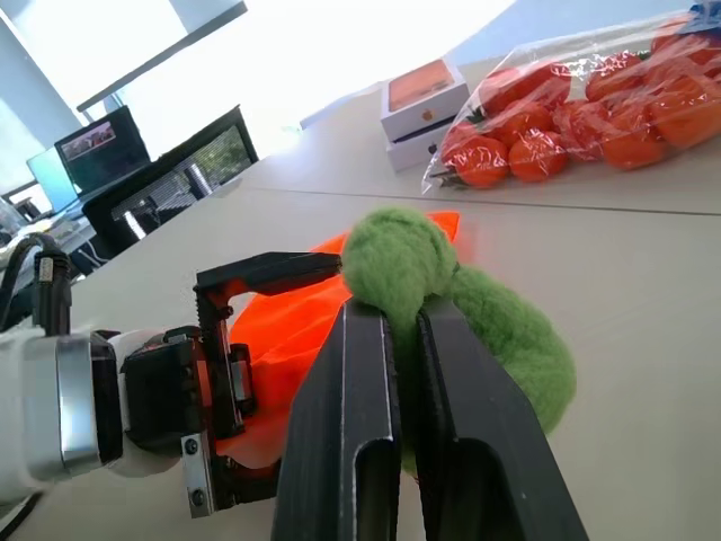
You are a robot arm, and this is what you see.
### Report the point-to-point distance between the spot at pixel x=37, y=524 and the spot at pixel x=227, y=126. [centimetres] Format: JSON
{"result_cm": 79.1}

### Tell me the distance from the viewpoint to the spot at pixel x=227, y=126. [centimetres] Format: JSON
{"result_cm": 91.7}

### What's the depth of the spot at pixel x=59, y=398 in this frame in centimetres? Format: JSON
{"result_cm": 13.4}

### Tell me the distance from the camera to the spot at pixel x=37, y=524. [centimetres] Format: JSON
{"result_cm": 27.2}

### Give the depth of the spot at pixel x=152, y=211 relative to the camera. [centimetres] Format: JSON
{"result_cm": 90.5}

